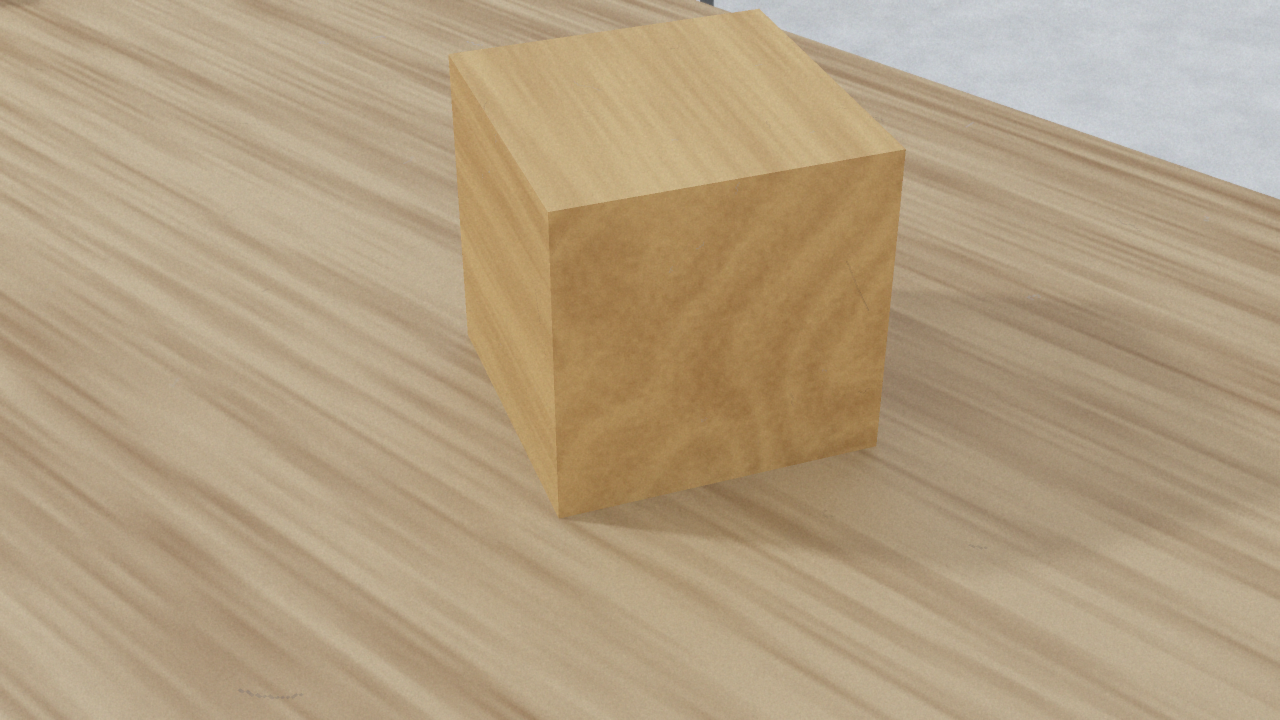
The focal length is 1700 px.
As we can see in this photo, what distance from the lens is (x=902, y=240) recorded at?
36.4 centimetres

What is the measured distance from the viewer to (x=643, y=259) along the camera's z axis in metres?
0.27

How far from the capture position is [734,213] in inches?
10.48

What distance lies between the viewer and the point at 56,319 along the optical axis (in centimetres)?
33.9

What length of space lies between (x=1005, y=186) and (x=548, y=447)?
0.15 m

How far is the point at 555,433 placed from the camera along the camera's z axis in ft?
0.91

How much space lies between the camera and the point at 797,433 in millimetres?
297

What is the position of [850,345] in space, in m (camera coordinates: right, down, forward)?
(0.036, -0.002, 0.290)

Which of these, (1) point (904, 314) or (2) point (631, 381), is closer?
(2) point (631, 381)

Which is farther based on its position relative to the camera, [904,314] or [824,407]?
[904,314]

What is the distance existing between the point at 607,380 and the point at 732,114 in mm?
49

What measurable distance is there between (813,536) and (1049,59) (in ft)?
6.12

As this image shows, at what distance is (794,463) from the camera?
300 mm

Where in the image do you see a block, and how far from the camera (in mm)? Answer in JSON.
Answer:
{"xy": [674, 253], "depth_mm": 266}

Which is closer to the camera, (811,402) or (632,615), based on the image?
(632,615)

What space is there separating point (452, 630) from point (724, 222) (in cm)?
7.7

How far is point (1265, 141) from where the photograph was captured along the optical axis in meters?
1.87

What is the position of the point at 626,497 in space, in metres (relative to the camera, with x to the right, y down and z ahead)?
(-0.002, 0.024, 0.291)
